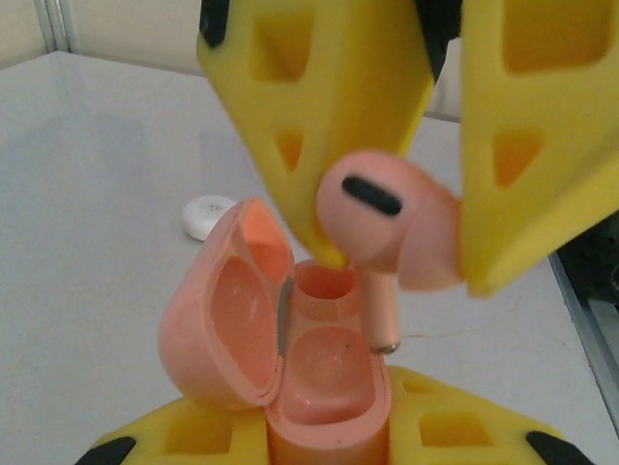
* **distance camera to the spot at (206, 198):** 363 millimetres
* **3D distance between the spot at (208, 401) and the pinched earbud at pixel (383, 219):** 37 millimetres
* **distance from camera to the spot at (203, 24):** 67 millimetres
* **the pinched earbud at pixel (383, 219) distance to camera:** 50 millimetres
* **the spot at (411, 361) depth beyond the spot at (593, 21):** 228 millimetres
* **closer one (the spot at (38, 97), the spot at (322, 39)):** the spot at (322, 39)
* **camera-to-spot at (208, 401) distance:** 63 millimetres
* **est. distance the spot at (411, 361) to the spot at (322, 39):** 251 millimetres
